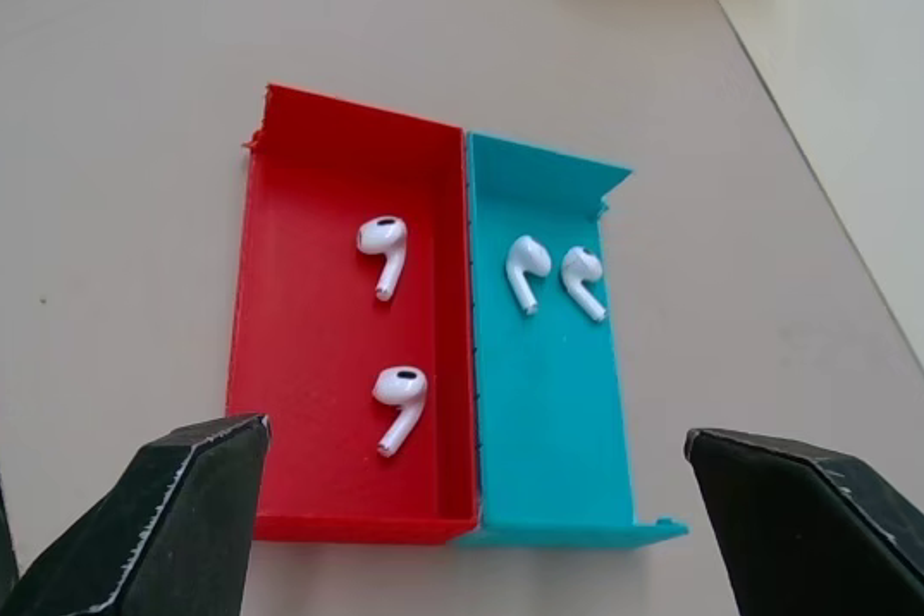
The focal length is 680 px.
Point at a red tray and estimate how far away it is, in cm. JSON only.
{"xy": [336, 162], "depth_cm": 26.1}
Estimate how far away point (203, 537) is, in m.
0.07
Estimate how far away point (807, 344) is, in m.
0.32
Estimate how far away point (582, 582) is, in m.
0.23
